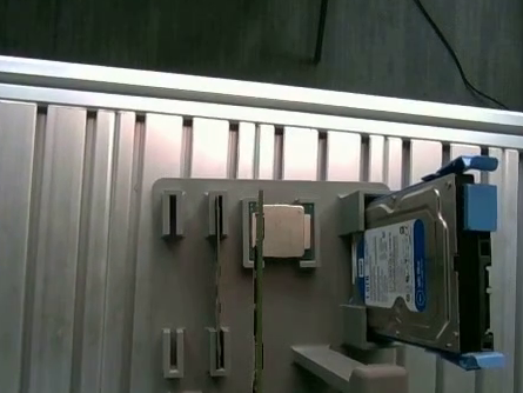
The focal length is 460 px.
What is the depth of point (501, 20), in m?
1.430
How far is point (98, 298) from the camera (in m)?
0.376
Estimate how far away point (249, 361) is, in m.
0.386
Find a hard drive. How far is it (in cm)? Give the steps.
Location: (422, 255)
Edges: (422, 345), (425, 181)
Size in the image = √((425 - 422)² + (345 - 181)²) = 164 px
Real size ≈ 10.3 cm
Distance from the camera = focal length · real size / size in the image = 460 · 10.3 / 164 = 28.9 cm
